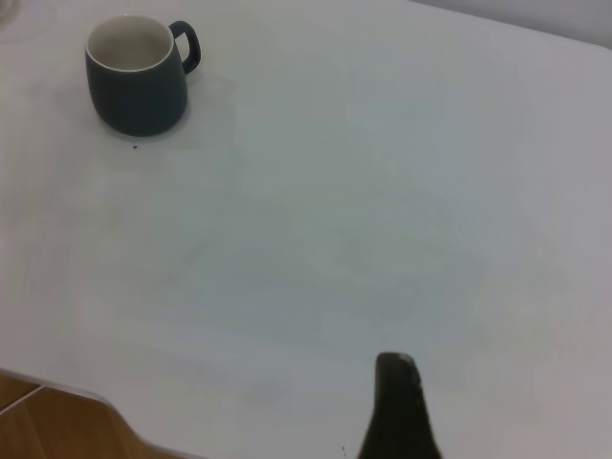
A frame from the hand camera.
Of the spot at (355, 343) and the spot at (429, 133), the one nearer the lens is the spot at (355, 343).
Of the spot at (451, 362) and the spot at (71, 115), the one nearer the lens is the spot at (451, 362).
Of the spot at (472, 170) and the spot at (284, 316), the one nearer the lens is the spot at (284, 316).
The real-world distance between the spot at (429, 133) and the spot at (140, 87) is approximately 299 millimeters.
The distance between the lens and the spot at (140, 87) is 541 millimeters.
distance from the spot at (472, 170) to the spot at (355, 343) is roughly 231 millimeters
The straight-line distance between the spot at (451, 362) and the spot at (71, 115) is 445 millimeters.
